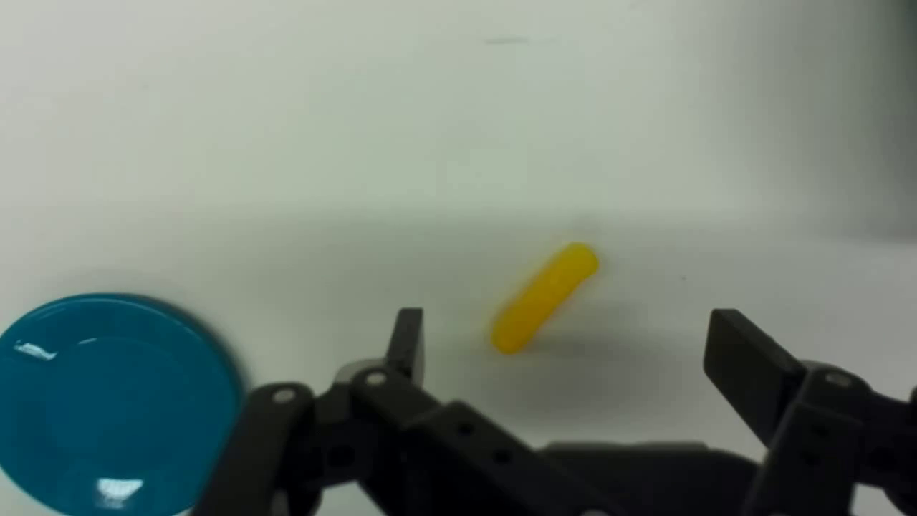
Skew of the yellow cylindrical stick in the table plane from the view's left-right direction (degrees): 47°
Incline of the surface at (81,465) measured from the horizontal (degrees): 14°
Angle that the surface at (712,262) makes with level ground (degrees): 0°
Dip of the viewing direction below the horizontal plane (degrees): 73°
